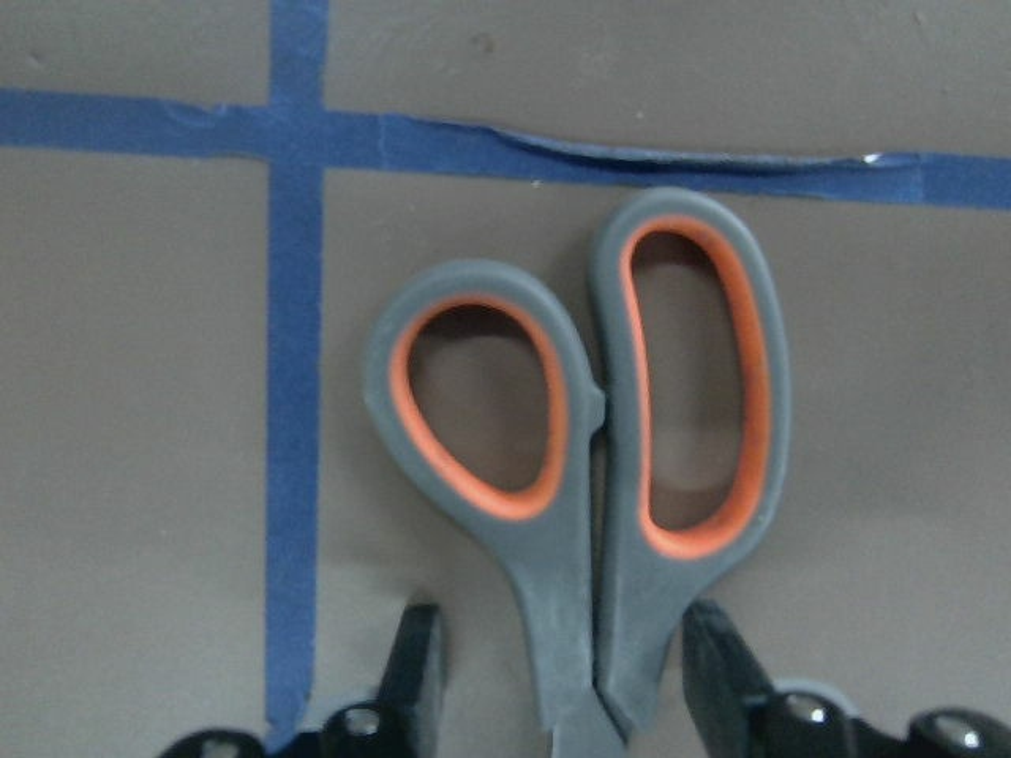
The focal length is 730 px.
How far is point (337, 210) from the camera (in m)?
0.137
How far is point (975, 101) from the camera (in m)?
0.141
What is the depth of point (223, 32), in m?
0.130
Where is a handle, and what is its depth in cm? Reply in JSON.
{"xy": [657, 567], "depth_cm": 14.3}
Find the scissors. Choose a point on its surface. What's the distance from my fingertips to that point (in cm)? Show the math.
Where the fingertips would meet: pixel (563, 645), depth ≈ 16.0 cm
Scissors: pixel (597, 648), depth ≈ 14.6 cm
Ahead = object depth − fingertip depth = 14.6 − 16.0 = -1.4 cm
Right of the fingertips ≈ 0.6 cm
Down from the fingertips ≈ -0.5 cm
Straight-line distance = √(ahead² + right² + down²) = √((-1.4)² + 0.6² + (-0.5)²) = 1.6 cm
